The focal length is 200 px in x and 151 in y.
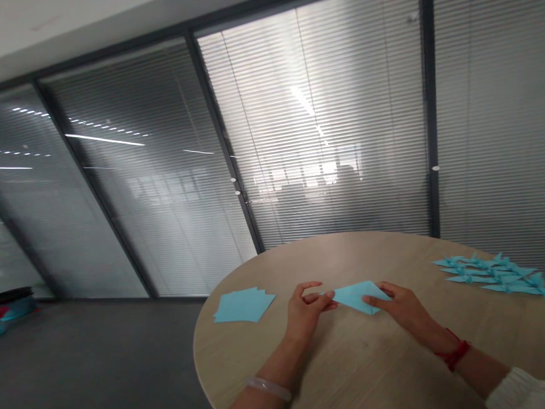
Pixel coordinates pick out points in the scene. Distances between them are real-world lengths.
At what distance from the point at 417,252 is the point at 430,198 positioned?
0.629 metres

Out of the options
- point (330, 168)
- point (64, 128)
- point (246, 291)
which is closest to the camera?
point (246, 291)

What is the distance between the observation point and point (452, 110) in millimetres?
867

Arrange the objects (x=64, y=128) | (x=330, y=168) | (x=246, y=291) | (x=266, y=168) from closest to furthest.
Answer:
(x=246, y=291), (x=330, y=168), (x=266, y=168), (x=64, y=128)

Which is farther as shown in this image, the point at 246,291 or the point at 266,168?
the point at 266,168

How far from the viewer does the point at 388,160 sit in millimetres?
1034

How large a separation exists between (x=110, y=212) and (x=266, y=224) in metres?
1.345

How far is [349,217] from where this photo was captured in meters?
1.276

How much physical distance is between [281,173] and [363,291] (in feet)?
3.174

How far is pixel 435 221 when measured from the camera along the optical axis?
1007mm

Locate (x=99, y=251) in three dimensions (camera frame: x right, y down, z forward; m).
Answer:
(-1.675, 0.624, 2.291)

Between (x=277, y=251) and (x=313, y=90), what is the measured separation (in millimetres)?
1069

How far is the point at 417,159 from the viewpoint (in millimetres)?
970

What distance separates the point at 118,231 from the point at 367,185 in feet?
6.602

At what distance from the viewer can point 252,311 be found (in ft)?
1.608

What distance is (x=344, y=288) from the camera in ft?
1.201

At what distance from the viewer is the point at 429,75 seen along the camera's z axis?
0.816m

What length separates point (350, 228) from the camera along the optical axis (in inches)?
49.86

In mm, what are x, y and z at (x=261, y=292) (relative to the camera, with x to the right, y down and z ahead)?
(-28, 332, 570)

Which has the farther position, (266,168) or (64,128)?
(64,128)

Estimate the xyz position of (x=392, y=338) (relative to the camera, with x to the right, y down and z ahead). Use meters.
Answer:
(0.219, 0.325, 0.323)

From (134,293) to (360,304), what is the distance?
2.503 meters
